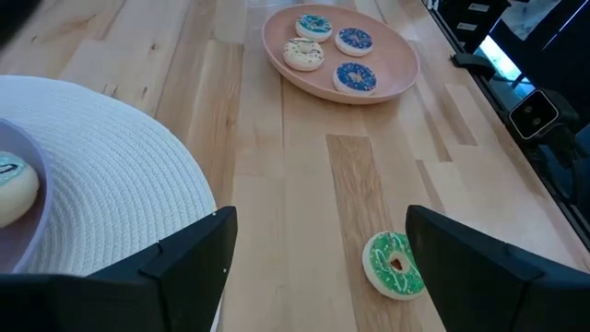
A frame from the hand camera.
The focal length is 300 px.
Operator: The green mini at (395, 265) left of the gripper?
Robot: no
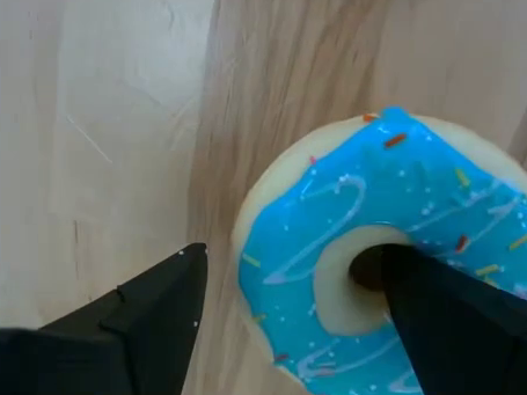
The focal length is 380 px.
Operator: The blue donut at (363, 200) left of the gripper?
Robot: no
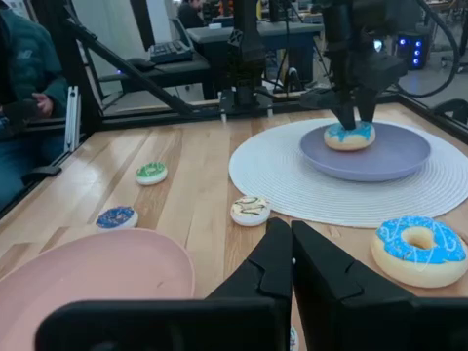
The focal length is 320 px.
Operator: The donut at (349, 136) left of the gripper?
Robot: no
